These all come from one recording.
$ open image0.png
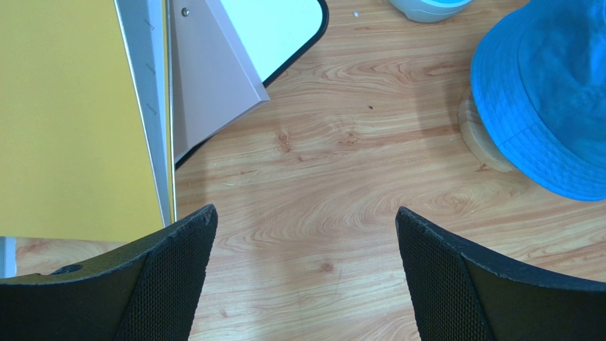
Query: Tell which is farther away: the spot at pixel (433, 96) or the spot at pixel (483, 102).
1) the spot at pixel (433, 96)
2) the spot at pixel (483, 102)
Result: 1) the spot at pixel (433, 96)
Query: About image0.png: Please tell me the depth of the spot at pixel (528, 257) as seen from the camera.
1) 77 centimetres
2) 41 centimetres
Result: 2) 41 centimetres
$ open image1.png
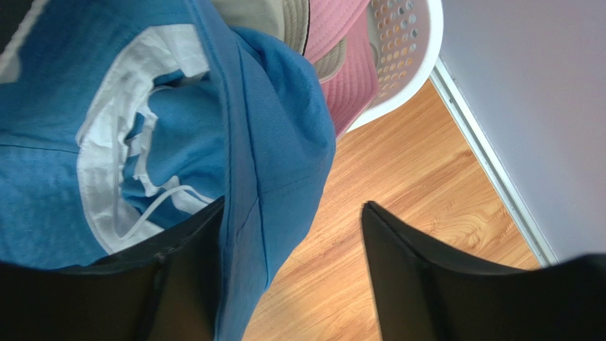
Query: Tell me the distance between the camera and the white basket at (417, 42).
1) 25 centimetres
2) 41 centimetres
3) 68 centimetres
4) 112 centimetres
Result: 1) 25 centimetres
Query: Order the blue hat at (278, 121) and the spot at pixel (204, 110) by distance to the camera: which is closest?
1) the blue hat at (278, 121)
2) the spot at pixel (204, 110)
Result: 1) the blue hat at (278, 121)
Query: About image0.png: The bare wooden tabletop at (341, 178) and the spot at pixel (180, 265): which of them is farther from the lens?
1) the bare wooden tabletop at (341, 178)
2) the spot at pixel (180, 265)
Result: 1) the bare wooden tabletop at (341, 178)
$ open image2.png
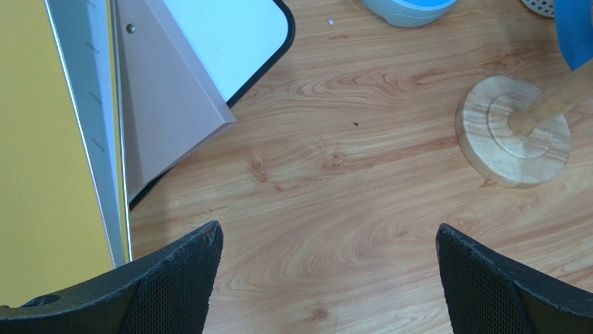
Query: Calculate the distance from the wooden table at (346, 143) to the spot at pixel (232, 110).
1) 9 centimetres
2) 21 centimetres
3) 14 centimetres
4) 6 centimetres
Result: 3) 14 centimetres
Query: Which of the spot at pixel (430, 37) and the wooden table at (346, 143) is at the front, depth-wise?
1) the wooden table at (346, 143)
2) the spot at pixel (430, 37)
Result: 1) the wooden table at (346, 143)
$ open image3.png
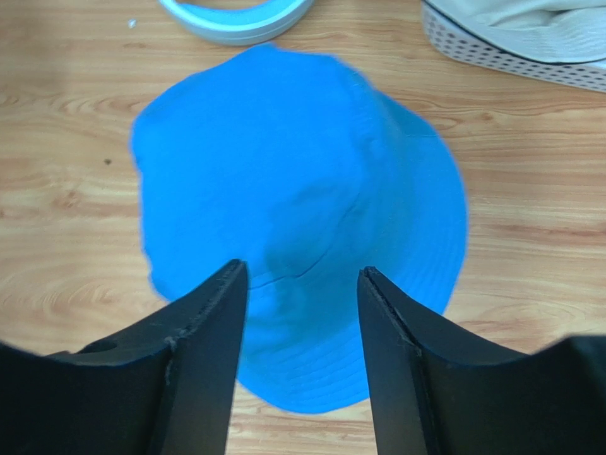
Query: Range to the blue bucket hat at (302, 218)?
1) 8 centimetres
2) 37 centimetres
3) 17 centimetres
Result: 3) 17 centimetres
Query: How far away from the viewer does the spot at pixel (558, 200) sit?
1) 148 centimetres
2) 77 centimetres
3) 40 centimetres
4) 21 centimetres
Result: 3) 40 centimetres
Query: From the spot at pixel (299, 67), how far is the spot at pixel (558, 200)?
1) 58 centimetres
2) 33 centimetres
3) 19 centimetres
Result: 2) 33 centimetres
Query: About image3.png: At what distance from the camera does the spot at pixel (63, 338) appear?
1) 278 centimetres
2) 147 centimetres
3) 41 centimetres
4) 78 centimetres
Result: 3) 41 centimetres
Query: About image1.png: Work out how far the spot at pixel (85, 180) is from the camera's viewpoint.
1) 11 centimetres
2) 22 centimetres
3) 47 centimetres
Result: 2) 22 centimetres
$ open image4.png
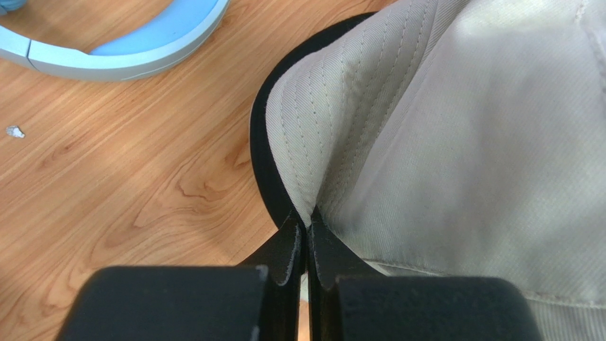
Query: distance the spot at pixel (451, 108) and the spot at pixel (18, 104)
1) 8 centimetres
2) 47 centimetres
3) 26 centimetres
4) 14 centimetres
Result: 3) 26 centimetres
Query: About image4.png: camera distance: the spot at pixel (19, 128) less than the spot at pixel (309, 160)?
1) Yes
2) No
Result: 2) No
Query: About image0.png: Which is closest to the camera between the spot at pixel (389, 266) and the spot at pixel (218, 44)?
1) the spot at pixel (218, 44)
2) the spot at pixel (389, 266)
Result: 1) the spot at pixel (218, 44)
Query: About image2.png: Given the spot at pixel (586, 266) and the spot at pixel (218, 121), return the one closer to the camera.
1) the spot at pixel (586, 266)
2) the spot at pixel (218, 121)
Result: 2) the spot at pixel (218, 121)
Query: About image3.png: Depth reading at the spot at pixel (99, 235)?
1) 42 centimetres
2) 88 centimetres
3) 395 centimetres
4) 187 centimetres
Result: 1) 42 centimetres
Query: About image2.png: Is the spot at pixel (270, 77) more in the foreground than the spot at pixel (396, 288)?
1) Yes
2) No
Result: 2) No
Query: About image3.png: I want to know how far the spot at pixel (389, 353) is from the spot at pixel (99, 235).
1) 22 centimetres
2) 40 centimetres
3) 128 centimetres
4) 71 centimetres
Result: 2) 40 centimetres
